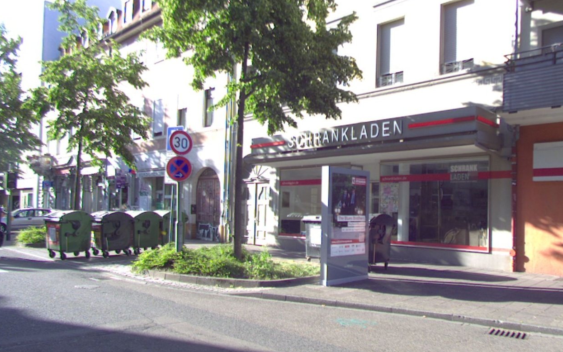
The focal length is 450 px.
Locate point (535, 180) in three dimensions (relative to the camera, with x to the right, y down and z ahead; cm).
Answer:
(632, 10, 1066)

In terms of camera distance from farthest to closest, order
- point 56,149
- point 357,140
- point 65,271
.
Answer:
point 56,149 → point 357,140 → point 65,271

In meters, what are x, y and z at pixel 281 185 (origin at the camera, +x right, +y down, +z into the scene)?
(0.06, 0.35, 17.75)

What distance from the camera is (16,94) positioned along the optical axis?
29.1 meters

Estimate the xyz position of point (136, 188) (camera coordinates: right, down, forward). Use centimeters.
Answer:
(-841, 75, 2754)

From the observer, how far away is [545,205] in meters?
10.5

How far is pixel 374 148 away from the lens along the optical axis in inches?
499

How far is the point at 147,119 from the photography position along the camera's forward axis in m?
21.7

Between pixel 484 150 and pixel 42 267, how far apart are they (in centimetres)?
1204

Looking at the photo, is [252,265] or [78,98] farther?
[78,98]

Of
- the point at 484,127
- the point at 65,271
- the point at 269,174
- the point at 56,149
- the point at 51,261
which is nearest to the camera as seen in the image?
the point at 484,127

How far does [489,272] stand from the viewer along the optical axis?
11001mm

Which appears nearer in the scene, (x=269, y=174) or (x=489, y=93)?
(x=489, y=93)

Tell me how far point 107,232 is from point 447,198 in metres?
13.1

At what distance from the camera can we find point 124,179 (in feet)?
90.2

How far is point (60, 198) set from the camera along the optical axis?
123 ft

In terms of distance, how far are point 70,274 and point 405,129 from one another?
9.15m

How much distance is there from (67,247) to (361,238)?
30.7 ft

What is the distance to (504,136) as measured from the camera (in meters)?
11.4

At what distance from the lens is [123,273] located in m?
11.4

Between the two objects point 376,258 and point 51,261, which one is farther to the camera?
point 51,261

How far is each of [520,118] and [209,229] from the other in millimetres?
15089

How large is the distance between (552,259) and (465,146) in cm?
342
